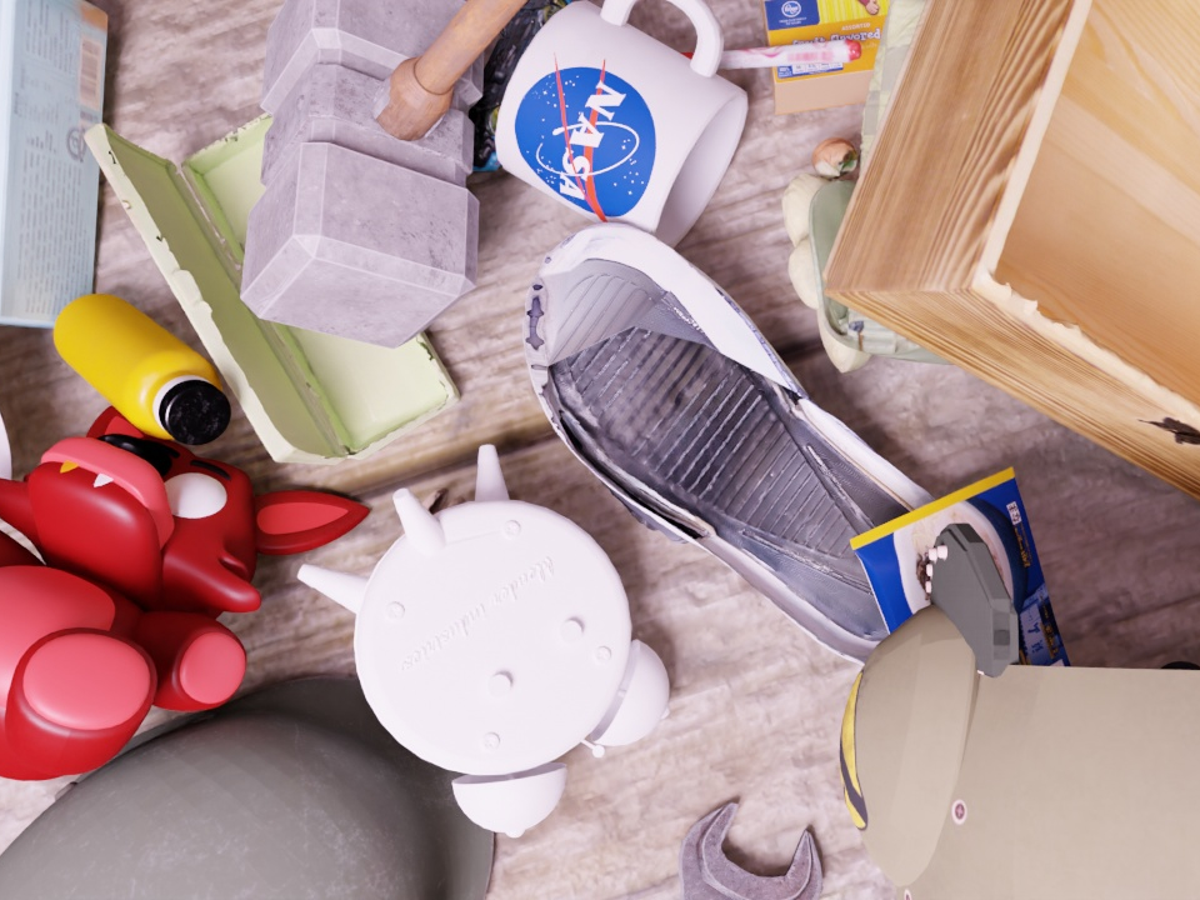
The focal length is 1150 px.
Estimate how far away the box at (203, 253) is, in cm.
57.4
